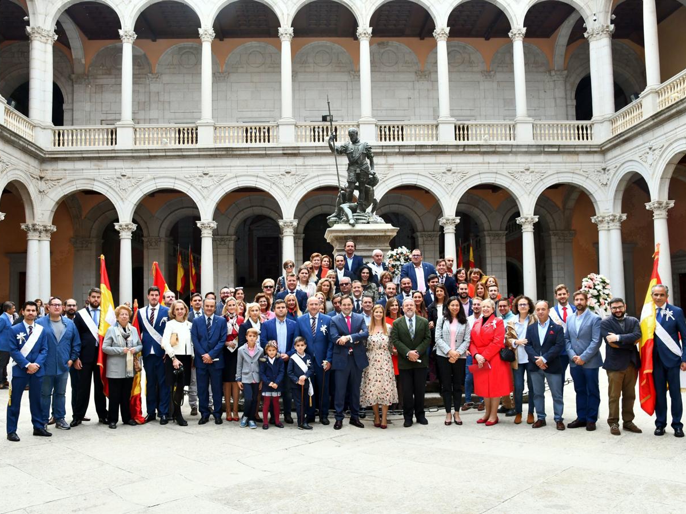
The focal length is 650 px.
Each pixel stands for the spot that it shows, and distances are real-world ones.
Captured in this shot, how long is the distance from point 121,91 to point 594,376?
78.1 ft

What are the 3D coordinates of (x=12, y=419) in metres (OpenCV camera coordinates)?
(-3.74, 1.84, 7.26)

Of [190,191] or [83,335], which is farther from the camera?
[190,191]

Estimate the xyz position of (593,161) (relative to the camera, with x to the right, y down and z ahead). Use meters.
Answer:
(8.99, -3.41, 23.32)

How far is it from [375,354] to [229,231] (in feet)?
64.7

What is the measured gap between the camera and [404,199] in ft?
89.2

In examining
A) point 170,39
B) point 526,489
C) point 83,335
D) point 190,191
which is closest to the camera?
point 526,489

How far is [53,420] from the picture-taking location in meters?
8.01

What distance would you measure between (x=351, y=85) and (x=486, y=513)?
79.8 feet

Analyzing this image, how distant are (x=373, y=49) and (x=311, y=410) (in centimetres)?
2224

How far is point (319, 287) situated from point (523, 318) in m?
2.94

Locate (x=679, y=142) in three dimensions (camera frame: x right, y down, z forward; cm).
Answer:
(984, -335, 1905)

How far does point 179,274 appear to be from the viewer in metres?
24.0

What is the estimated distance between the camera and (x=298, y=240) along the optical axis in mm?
26414

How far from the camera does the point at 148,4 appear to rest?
75.7 feet

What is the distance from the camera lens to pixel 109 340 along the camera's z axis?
311 inches

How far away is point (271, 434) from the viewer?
7.43 meters

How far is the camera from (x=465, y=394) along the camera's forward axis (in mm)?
9135

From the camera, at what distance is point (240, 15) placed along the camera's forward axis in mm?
25617

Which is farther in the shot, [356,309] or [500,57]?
[500,57]

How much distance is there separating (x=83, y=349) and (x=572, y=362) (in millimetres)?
5940

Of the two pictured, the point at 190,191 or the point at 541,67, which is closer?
the point at 190,191

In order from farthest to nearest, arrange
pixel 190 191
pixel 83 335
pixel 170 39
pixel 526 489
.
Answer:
pixel 170 39, pixel 190 191, pixel 83 335, pixel 526 489
